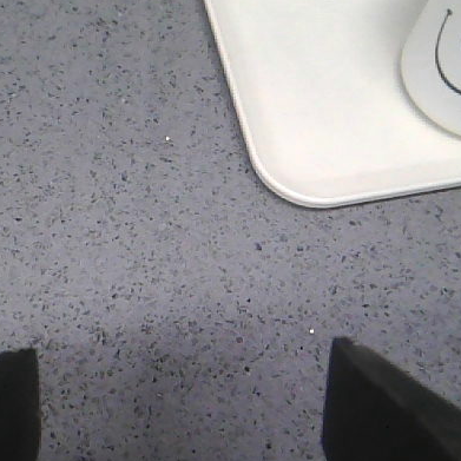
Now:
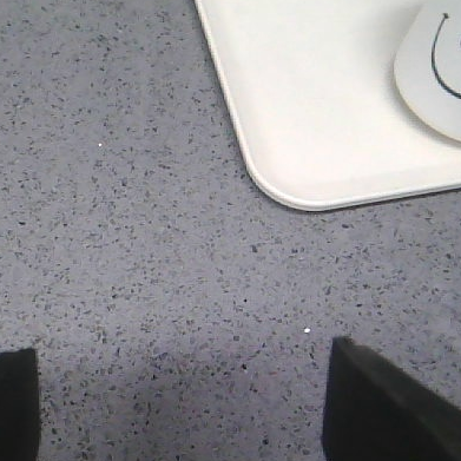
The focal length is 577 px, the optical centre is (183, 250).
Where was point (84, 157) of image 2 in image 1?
[82, 149]
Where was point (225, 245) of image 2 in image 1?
[229, 243]
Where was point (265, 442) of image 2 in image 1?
[268, 447]
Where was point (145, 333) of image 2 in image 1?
[146, 334]
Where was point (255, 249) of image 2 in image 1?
[259, 247]
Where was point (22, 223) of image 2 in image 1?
[19, 219]
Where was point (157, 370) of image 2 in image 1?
[158, 373]
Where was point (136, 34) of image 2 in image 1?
[136, 18]
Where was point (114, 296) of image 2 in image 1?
[114, 296]
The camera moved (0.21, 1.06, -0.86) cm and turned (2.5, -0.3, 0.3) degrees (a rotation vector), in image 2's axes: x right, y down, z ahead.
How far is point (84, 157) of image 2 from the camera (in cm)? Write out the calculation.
In image 1: (82, 149)
Lens distortion: small
Corrected for the turn = (82, 149) rotated by (-2.5, 0.3, -0.3) degrees = (85, 175)
Shift in y = 175 − 157 = 18 px
Pixels from centre = 175 − 250 = -75 px
Depth = (focal length × move down − pixels from centre × move ahead) ÷ shift = (577 × 1.06 − (-75) × (-0.86)) ÷ 18 = (611.62 − 64.5) ÷ 18 = 547.12 ÷ 18 = 30.4 cm
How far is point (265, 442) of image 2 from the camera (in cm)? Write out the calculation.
In image 1: (268, 447)
Lens distortion: small
Corrected for the turn = (268, 447) rotated by (-2.5, 0.3, -0.3) degrees = (274, 475)
Shift in y = 475 − 442 = 33 px
Pixels from centre = 475 − 250 = 225 px
Depth = (focal length × move down − pixels from centre × move ahead) ÷ shift = (577 × 1.06 − 225 × (-0.86)) ÷ 33 = (611.62 − (-193.5)) ÷ 33 = 805.12 ÷ 33 = 24.4 cm
